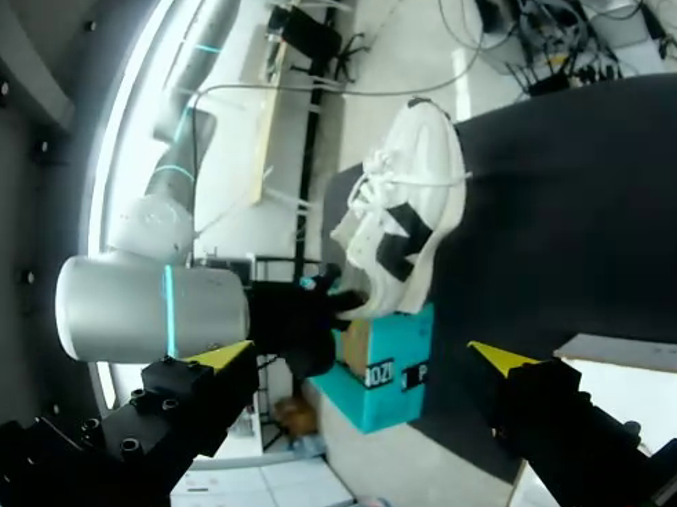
Prompt: From where this photo was taken, how far away is the point at 599,152?
Response: ~0.9 feet

Prompt: What's the distance to the point at 304,26 from the camera position?
Response: ~6.6 feet

Prompt: How far does the camera sit from the point at 330,458?
Response: ~9.1 feet

Prompt: Need depth of the point at 588,102 from the camera.
Response: ~0.9 feet

Prompt: Work out which of the point at 390,409 and the point at 208,179 is closer to the camera.
Response: the point at 390,409

Prompt: Depth of the point at 233,441 from the viewer?
Response: ~9.6 feet

Prompt: The point at 390,409 and the point at 588,102: distance?
Response: ~2.2 feet

